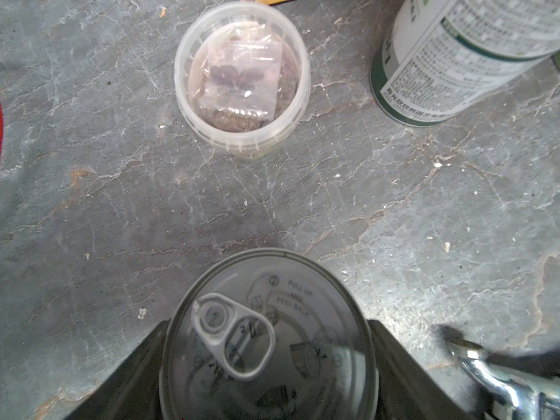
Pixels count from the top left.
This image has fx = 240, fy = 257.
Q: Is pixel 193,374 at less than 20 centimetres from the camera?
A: Yes
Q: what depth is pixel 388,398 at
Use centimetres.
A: About 7.7 centimetres
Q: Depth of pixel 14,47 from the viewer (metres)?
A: About 0.175 metres
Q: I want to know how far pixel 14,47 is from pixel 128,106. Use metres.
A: About 0.111 metres
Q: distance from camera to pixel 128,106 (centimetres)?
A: About 17.4 centimetres
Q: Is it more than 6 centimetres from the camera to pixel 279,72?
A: Yes
